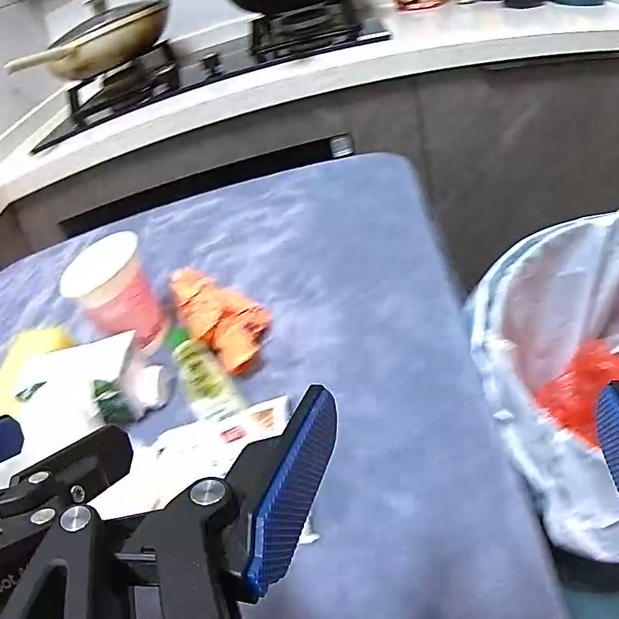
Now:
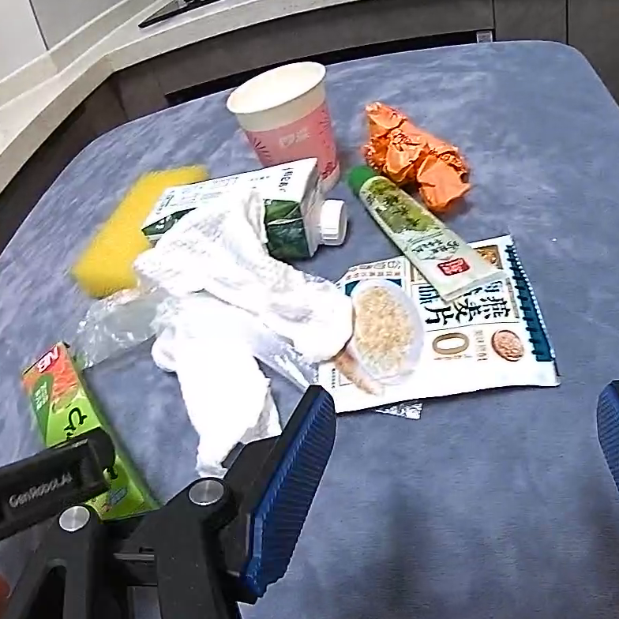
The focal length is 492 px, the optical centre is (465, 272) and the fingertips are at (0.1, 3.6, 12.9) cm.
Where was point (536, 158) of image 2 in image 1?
[332, 303]
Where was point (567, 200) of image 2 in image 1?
[349, 350]
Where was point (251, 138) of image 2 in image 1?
[87, 312]
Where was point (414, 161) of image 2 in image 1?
[212, 327]
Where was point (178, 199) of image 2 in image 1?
[36, 370]
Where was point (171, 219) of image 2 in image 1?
[31, 390]
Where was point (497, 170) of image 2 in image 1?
[294, 321]
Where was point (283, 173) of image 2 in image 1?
[110, 346]
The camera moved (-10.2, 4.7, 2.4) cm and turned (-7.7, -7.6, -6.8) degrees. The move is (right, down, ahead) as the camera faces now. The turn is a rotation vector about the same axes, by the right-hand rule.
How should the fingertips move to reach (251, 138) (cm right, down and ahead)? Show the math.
Match in image 1: (87, 312)
Lens distortion: too large to triangulate
Depth by eye ~ 29.7 cm
Right of the camera ~ -14.3 cm
Down from the camera ~ -8.9 cm
Offset = (right, down, depth) - fingertips = (-14.3, -8.9, 29.7) - (0.1, 3.6, 12.9) = (-14.4, -12.5, 16.8) cm
Is that point where the fingertips would close? no
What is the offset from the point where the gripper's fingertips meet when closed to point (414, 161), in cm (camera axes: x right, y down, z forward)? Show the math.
Match in image 1: (212, 327)
Lens distortion: too large to triangulate
Depth by eye ~ 30.4 cm
Right of the camera ~ -3.3 cm
Down from the camera ~ -7.0 cm
Offset = (right, down, depth) - fingertips = (-3.3, -7.0, 30.4) - (0.1, 3.6, 12.9) = (-3.4, -10.6, 17.5) cm
Is that point where the fingertips would close? no
